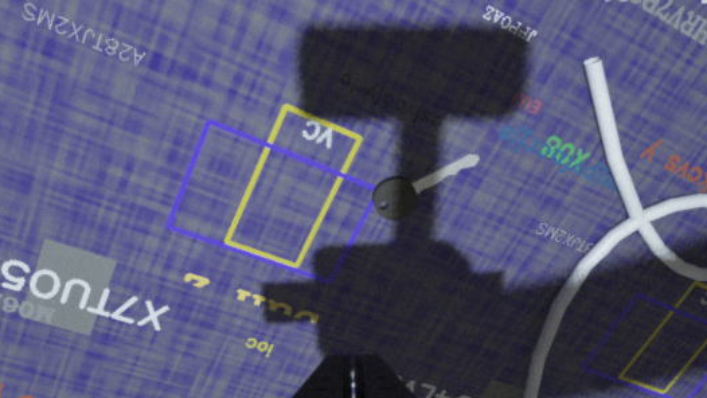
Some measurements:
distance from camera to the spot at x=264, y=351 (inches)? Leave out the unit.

10.0

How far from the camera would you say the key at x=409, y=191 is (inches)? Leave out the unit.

8.8

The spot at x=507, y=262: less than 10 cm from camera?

No.

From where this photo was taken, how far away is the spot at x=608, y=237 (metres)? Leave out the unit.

0.248

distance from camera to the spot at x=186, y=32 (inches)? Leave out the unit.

7.4

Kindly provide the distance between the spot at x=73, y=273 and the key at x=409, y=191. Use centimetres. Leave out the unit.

15.1

